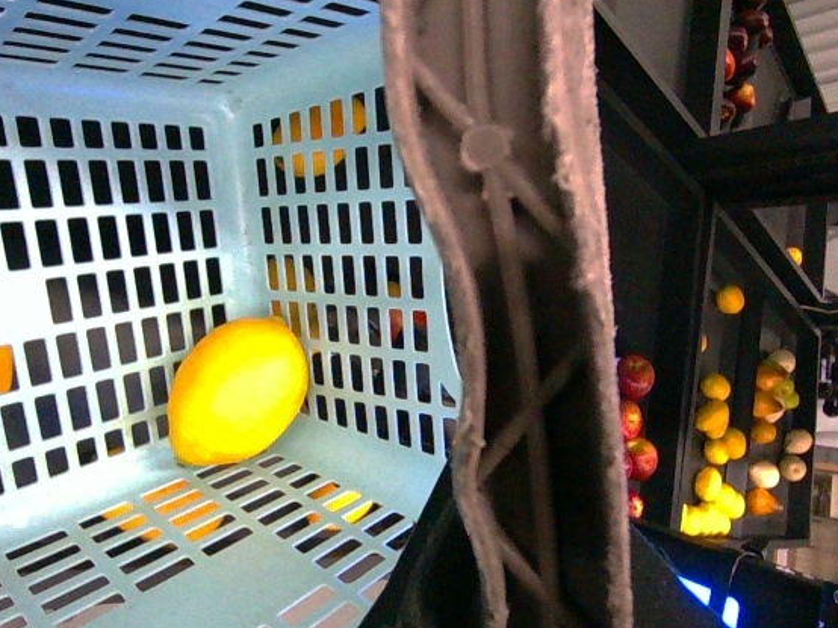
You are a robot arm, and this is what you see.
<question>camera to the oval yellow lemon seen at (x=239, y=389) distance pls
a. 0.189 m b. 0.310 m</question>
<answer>b. 0.310 m</answer>
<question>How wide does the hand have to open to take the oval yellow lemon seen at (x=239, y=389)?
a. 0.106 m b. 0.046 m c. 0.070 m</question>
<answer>c. 0.070 m</answer>
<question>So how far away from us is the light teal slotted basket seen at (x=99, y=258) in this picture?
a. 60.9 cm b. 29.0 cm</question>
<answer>b. 29.0 cm</answer>
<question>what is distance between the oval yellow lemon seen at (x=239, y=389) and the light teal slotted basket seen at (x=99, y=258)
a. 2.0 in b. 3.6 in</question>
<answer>b. 3.6 in</answer>
